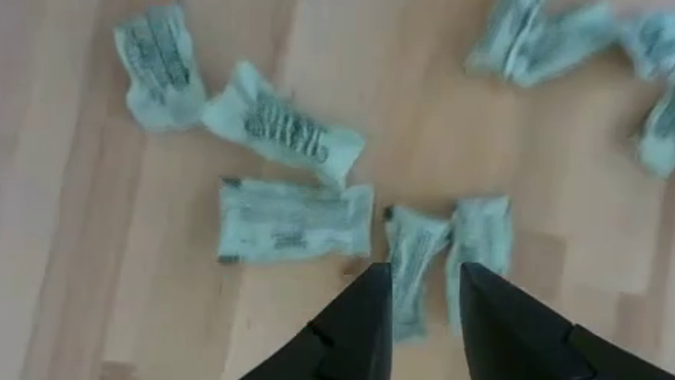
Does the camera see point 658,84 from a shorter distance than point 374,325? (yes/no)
No.
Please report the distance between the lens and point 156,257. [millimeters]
194 mm.
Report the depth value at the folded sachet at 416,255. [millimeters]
193 mm.
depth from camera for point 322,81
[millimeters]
202 mm.
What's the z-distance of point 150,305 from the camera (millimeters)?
193 mm.
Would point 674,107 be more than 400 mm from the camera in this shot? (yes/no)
No.
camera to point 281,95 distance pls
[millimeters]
200 mm.
